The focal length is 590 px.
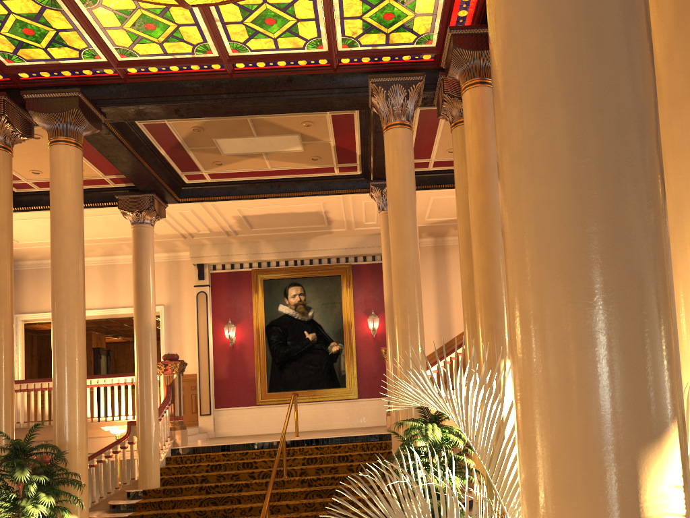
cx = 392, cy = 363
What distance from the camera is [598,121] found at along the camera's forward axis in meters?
1.15

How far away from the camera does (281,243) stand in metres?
14.6

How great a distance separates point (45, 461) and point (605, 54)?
35.2ft

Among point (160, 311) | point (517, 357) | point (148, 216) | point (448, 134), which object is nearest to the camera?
point (517, 357)

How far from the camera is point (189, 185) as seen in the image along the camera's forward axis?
1036 cm

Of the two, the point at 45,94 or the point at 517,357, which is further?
the point at 45,94

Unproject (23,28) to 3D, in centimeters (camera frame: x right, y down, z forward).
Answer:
(-385, -345, 605)

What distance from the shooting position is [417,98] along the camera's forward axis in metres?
7.08

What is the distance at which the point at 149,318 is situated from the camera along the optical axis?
9911mm

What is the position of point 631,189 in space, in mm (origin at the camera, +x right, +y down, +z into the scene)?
(466, -341, 1150)

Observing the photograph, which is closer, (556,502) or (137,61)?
(556,502)

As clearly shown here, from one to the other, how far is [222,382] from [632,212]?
14.4 meters

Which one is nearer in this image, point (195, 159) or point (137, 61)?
point (137, 61)

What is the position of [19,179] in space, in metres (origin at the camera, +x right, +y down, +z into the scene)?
(-6.24, -3.06, 9.76)

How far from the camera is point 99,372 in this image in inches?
677

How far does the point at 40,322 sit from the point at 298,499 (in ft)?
33.9

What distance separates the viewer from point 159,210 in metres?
10.1

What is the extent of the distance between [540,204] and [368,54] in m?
6.55

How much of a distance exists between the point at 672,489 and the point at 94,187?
1125 centimetres

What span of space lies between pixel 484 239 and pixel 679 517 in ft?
17.0

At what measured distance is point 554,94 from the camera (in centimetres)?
118

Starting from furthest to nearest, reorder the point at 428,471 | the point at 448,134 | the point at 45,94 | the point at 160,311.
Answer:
the point at 160,311
the point at 448,134
the point at 45,94
the point at 428,471

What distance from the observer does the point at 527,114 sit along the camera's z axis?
3.99ft
